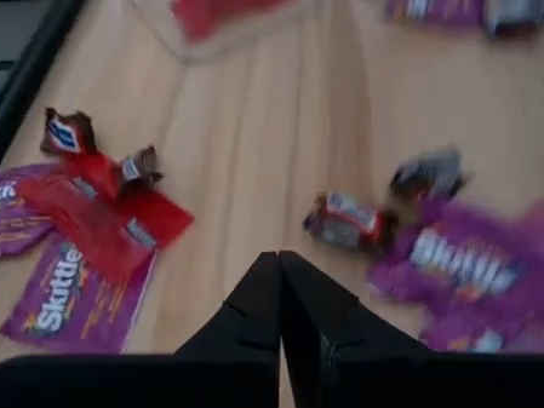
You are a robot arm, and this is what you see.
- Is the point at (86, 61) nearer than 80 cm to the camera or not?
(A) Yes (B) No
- A
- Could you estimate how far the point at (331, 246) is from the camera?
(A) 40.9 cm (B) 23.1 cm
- B
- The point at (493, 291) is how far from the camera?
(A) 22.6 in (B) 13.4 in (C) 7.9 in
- C
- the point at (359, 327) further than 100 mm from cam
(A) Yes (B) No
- B
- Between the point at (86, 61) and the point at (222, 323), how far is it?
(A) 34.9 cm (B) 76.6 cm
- A
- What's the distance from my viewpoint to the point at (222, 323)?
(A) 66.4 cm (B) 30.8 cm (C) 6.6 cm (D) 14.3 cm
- C
